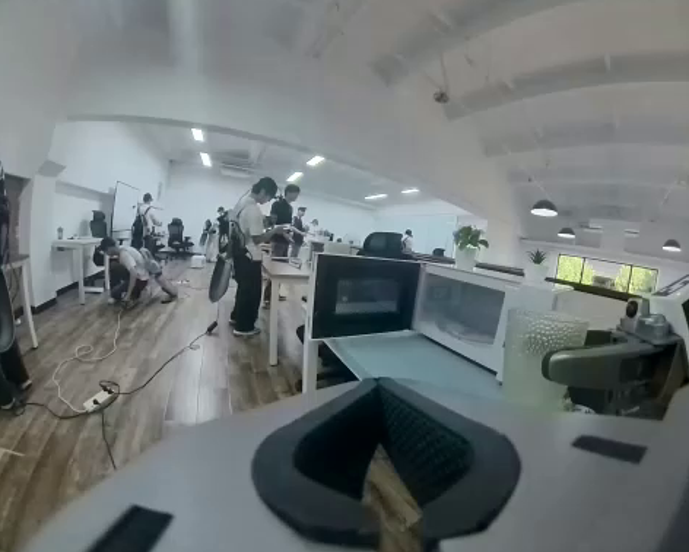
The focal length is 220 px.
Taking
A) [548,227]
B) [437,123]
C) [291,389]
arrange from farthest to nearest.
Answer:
[548,227]
[437,123]
[291,389]

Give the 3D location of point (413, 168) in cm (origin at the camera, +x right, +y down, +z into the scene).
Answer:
(114.8, -183.3, 337.2)

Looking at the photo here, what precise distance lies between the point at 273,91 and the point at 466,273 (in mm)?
3070

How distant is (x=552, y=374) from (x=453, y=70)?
3727 mm

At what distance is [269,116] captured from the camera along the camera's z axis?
230.3 centimetres

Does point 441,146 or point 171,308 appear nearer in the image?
point 171,308

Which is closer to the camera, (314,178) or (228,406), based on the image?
(228,406)

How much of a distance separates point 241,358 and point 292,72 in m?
3.29

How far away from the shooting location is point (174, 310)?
94.18 inches

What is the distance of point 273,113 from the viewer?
2311 mm

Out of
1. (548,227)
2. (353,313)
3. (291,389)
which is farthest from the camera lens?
(548,227)

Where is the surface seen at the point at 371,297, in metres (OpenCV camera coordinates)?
(0.082, 0.065, 0.667)

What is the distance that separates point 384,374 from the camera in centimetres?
48.6

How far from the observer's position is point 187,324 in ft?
6.93

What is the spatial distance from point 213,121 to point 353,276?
9.021 feet

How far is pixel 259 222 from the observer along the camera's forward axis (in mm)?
1913

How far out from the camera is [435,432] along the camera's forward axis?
6.2 centimetres

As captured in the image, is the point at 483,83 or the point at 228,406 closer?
the point at 228,406

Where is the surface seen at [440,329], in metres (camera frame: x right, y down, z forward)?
(0.298, 0.172, 0.645)

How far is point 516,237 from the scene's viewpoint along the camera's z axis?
4.34 m

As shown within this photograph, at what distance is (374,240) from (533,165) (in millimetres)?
4350

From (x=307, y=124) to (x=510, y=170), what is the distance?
4.29 m

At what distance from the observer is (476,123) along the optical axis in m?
3.00
